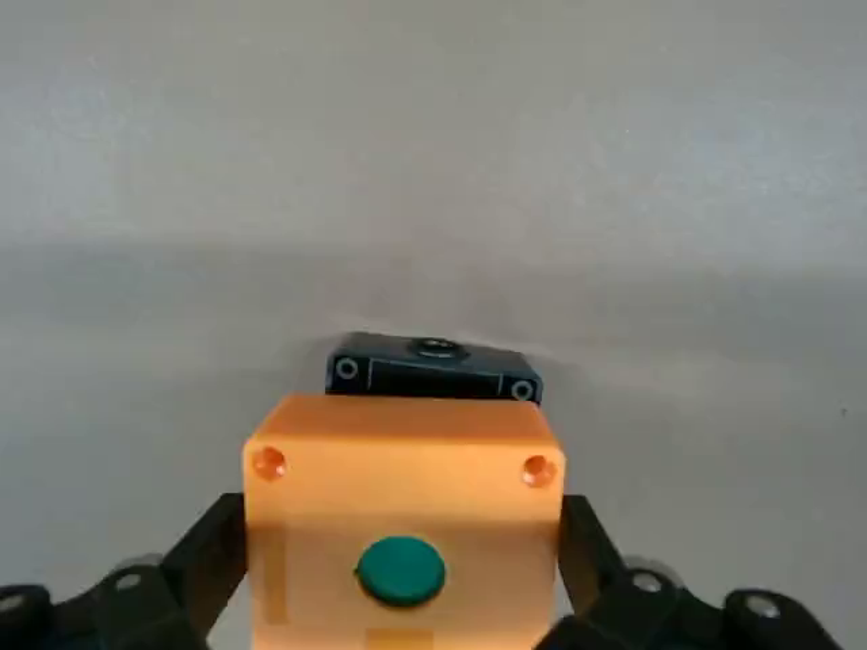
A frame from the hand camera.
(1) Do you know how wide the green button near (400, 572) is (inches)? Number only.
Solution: 0.9
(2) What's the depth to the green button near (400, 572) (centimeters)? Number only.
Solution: 12.9
